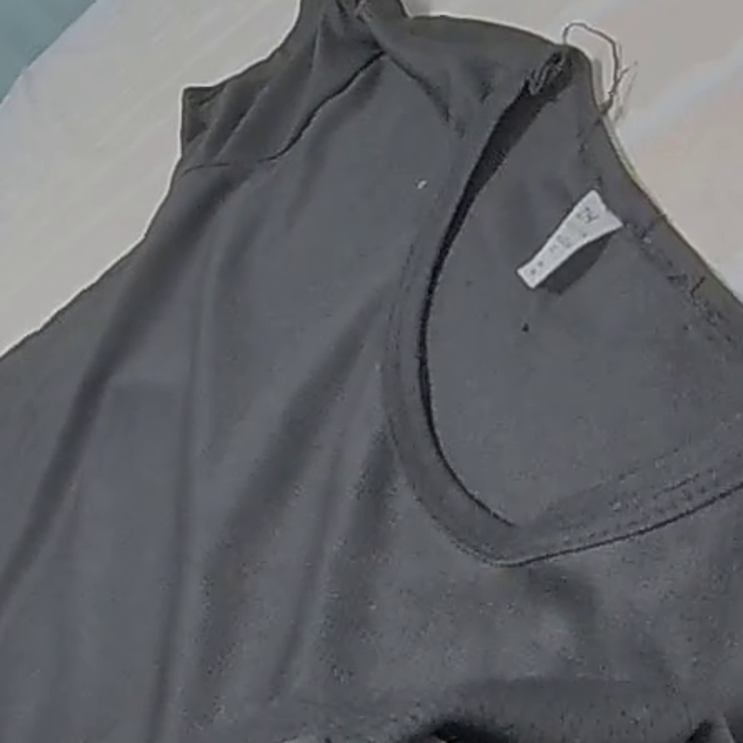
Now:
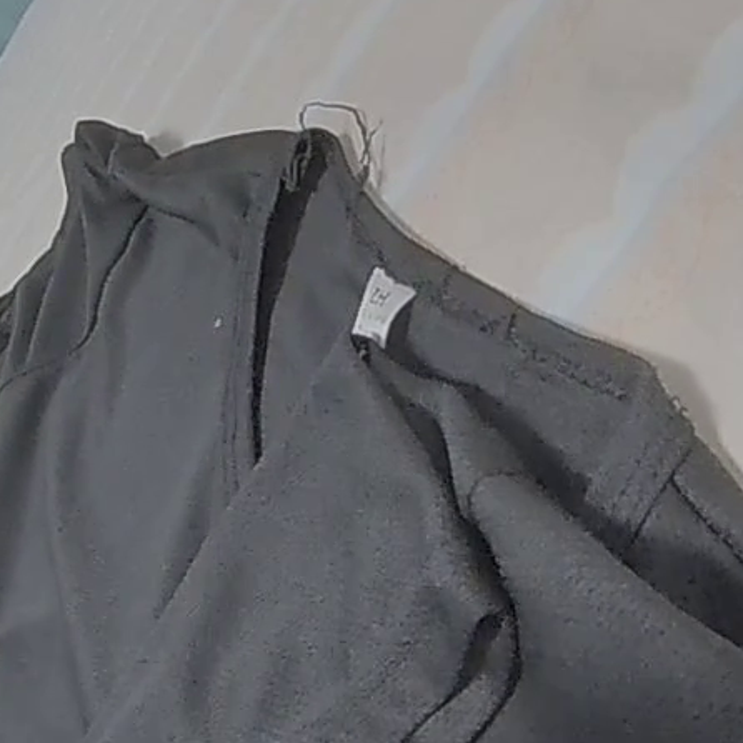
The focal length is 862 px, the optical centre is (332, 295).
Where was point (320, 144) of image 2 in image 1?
[573, 62]
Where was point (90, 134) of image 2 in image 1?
out of view
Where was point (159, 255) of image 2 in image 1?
[380, 102]
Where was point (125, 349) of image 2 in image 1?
[321, 176]
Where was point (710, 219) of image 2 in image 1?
out of view
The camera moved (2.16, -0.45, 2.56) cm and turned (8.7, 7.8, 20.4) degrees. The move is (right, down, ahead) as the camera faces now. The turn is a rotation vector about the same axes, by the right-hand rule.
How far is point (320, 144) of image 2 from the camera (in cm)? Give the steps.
Match in image 1: (573, 62)
Lens distortion: too large to triangulate
Estimated depth ≈ 27.4 cm
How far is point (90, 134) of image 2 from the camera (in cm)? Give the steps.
Match in image 1: out of view, so can't triangulate
Estimated depth ≈ 38.4 cm
